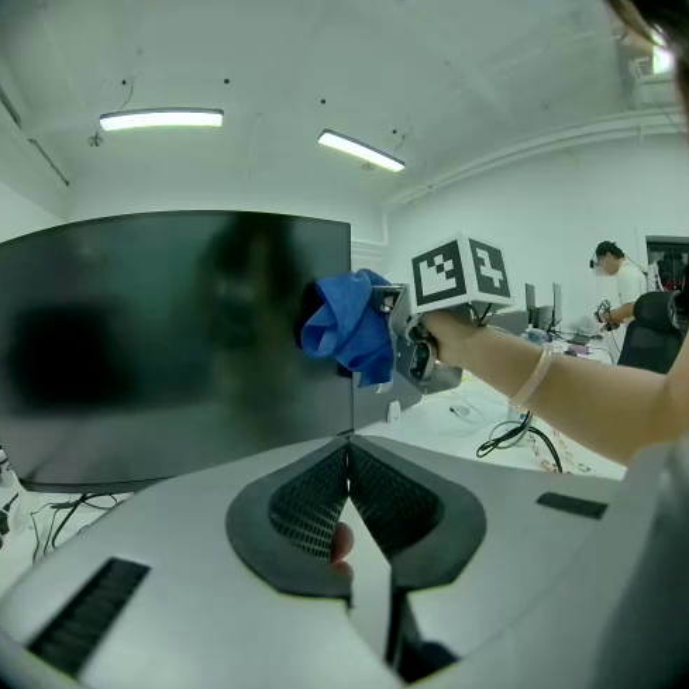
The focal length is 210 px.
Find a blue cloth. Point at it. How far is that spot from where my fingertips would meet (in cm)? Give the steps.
Where the fingertips would meet: pixel (361, 434), depth ≈ 11.0 cm
Blue cloth: pixel (345, 329), depth ≈ 26.5 cm
Forward = object depth − fingertip depth = 26.5 − 11.0 = 15.5 cm
Right of the fingertips ≈ -0.9 cm
Down from the fingertips ≈ -6.3 cm
Total distance = √(forward² + right² + down²) = √(15.5² + (-0.9)² + (-6.3)²) = 16.8 cm
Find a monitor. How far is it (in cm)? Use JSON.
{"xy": [183, 364], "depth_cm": 21.5}
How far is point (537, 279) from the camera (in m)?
1.919
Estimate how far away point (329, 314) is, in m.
0.274
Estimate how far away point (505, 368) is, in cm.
17.5
